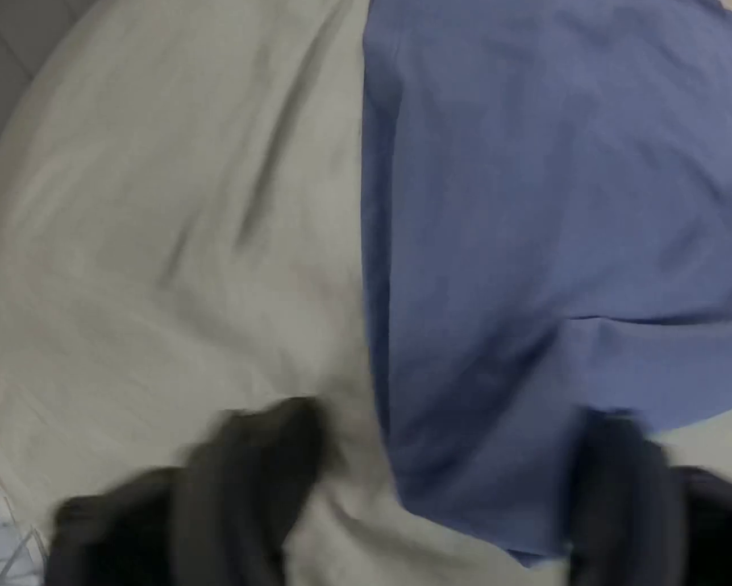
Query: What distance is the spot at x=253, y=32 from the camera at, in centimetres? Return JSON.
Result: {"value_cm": 15.2}
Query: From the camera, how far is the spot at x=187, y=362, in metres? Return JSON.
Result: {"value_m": 0.121}
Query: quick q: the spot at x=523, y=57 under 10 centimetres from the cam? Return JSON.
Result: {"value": false}
